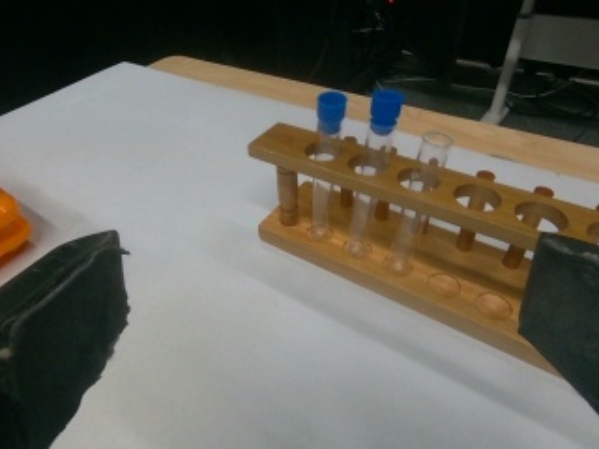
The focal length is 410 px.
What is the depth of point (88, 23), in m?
1.138
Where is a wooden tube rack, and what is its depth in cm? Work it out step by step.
Position in the image: (463, 283)
Opposite edges: (421, 311), (479, 173)
Size in pixels = sqrt((479 - 421)**2 + (311 - 173)**2) = 150 px
True size ~ 9.1 cm
Distance from the camera = focal length * true size / size in pixels = 410 * 9.1 / 150 = 24.9 cm
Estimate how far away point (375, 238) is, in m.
0.287
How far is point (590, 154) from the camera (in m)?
0.403
